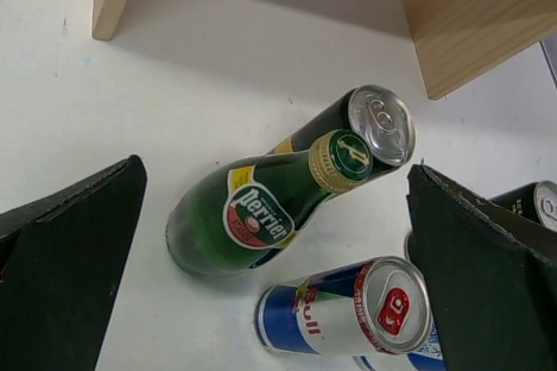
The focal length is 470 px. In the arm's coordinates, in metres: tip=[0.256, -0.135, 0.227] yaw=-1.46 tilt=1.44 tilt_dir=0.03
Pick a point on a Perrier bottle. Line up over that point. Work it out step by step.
Perrier bottle: at (245, 212)
Spot straight below the gripper: (111, 281)
Offset right in the picture ≈ 0.039 m
Offset up in the picture ≈ 0.023 m
Picture right, in the arm's axes = (cos(yaw), sin(yaw)) = (cos(-1.46), sin(-1.46)) = (0.111, -0.994)
Picture up, in the arm's axes = (-sin(yaw), cos(yaw)) = (0.994, 0.111)
Move = offset right · picture right + offset up · picture up = 0.039 · (0.111, -0.994) + 0.023 · (0.994, 0.111) = (0.027, -0.036) m
Target = tip + move = (0.256, -0.135) + (0.027, -0.036) = (0.283, -0.171) m
Length of the move = √(0.027² + (-0.036)²) = 0.045 m
Lined up already (within 0.02 m)? 0.045 ≥ 0.02, so no
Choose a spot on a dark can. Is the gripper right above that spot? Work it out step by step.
Dark can: at (540, 202)
Spot straight below the gripper: (111, 281)
Offset right in the picture ≈ 0.264 m
Offset up in the picture ≈ 0.062 m
Picture right, in the arm's axes = (cos(yaw), sin(yaw)) = (cos(-1.46), sin(-1.46)) = (0.111, -0.994)
Picture up, in the arm's axes = (-sin(yaw), cos(yaw)) = (0.994, 0.111)
Move = offset right · picture right + offset up · picture up = 0.264 · (0.111, -0.994) + 0.062 · (0.994, 0.111) = (0.091, -0.256) m
Target = tip + move = (0.256, -0.135) + (0.091, -0.256) = (0.347, -0.391) m
Length of the move = √(0.091² + (-0.256)²) = 0.272 m
Lined up (within 0.02 m)? 0.272 ≥ 0.02, so no
